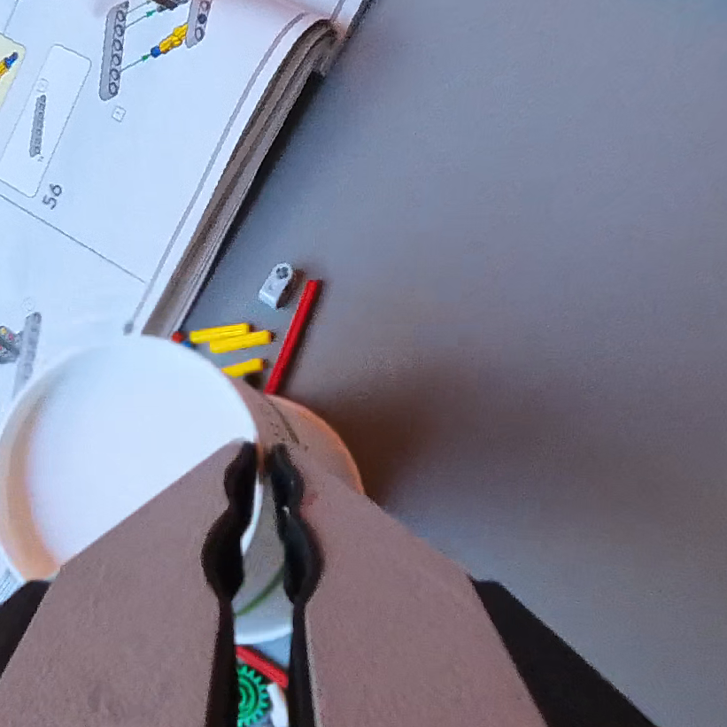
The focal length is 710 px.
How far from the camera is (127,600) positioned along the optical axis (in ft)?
0.274

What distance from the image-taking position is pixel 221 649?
0.077 m

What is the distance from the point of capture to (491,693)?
0.249ft

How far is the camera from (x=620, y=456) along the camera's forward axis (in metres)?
0.237

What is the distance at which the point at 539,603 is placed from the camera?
227 mm
